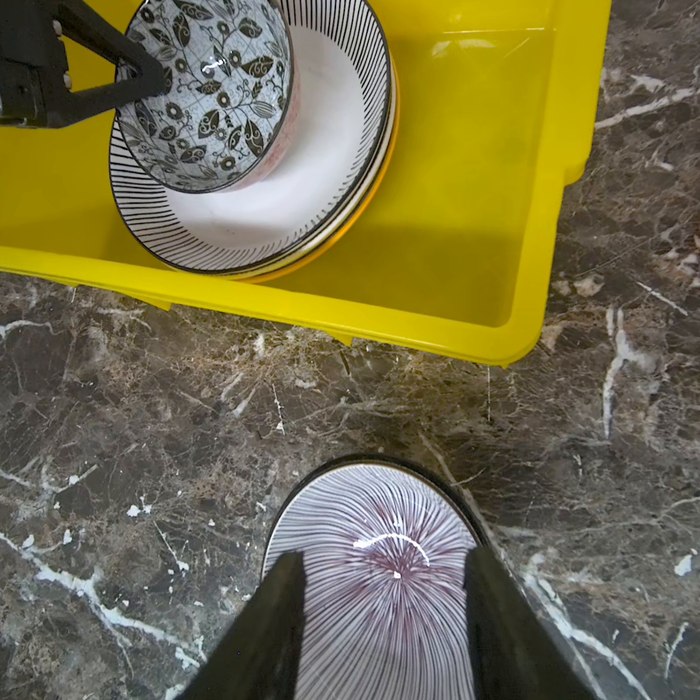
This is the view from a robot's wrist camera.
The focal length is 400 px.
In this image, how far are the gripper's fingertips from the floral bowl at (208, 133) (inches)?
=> 11.0
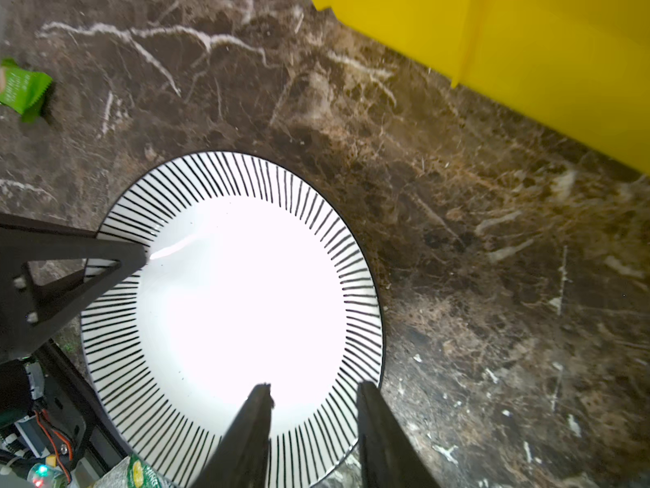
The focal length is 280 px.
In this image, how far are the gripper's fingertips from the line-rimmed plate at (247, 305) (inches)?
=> 4.4
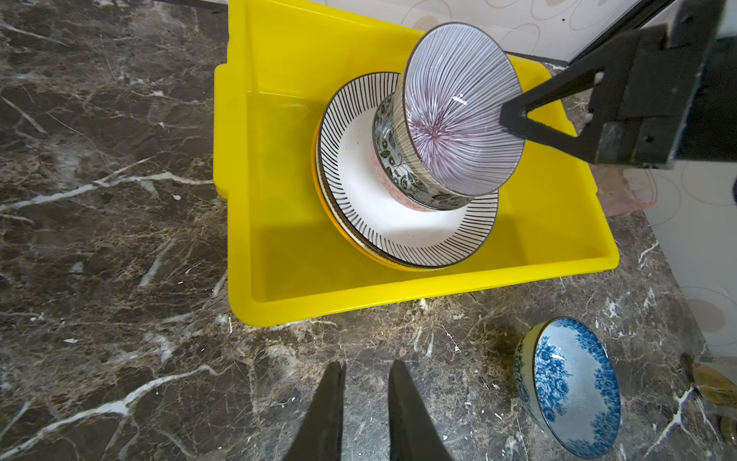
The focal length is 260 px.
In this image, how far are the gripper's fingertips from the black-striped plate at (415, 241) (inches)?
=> 7.2
